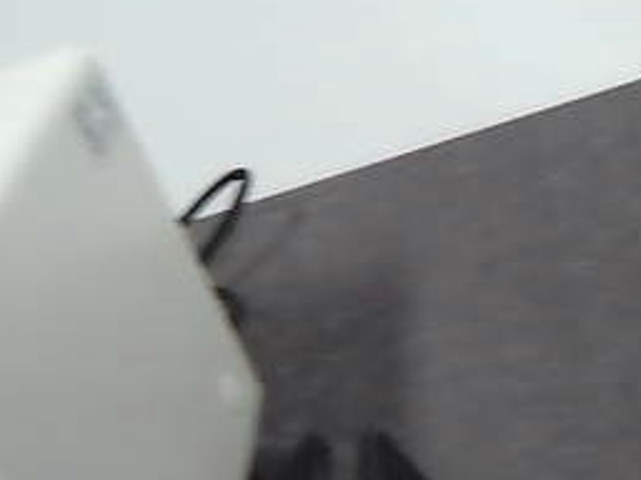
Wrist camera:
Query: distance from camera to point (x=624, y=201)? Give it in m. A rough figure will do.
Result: 0.60
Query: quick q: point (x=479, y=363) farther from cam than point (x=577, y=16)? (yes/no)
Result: No
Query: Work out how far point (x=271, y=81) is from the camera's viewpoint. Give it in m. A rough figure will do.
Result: 0.74
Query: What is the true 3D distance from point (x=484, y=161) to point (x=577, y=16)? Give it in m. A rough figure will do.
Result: 0.11
